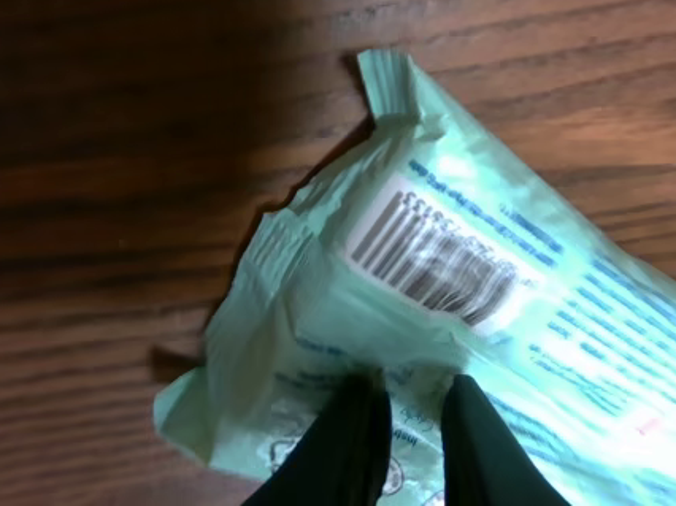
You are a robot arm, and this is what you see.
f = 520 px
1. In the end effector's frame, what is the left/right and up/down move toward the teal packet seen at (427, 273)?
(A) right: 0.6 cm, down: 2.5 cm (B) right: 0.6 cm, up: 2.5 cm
(B)
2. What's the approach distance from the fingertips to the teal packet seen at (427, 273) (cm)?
0.5 cm
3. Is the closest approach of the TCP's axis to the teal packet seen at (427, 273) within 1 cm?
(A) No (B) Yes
(A)
